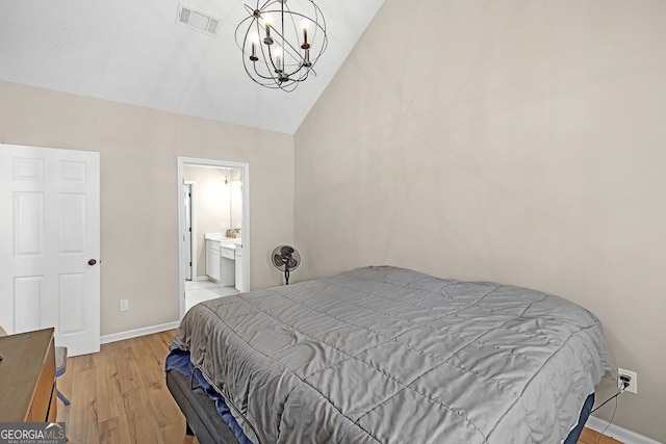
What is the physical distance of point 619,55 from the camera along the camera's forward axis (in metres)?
1.87

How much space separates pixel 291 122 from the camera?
4.37m

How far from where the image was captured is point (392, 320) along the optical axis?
5.59ft

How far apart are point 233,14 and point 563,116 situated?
9.09 feet

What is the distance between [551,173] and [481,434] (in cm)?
187

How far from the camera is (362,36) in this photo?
138 inches

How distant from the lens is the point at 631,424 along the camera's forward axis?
186 cm

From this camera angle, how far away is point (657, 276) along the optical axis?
1768 millimetres

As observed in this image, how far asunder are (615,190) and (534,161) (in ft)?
1.59

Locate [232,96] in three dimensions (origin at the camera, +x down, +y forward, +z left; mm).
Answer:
(-1447, 3693, 1154)

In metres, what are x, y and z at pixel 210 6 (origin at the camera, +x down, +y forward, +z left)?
(-1.84, 2.75, 1.05)

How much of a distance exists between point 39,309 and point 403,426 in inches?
134

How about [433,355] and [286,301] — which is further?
[286,301]

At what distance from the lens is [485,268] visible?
2.50 meters

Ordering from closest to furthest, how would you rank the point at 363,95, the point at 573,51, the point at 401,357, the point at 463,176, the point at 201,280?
the point at 401,357, the point at 573,51, the point at 463,176, the point at 363,95, the point at 201,280

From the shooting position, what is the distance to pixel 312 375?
115 centimetres

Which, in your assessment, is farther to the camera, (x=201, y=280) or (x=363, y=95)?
(x=201, y=280)

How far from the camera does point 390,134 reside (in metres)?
3.18

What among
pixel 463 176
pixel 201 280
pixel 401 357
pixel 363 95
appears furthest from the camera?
pixel 201 280

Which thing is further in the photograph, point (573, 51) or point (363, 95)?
point (363, 95)

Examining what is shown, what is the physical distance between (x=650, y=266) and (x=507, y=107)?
1320mm

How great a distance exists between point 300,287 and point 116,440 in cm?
139

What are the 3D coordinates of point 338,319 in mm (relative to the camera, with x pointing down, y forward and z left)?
(528, 1734, -31)
